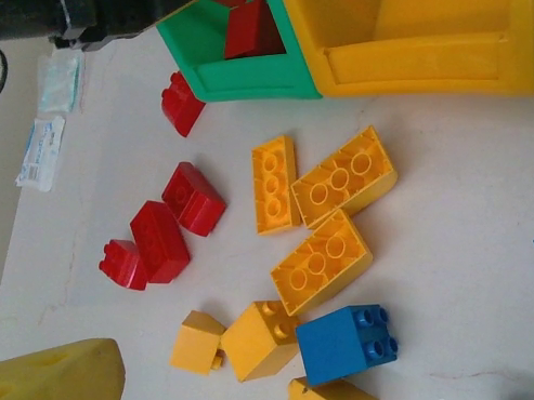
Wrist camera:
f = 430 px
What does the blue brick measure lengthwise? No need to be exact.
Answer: 5 cm
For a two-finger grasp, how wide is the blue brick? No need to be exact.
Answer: 3 cm
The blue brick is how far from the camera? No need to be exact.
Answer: 21 cm
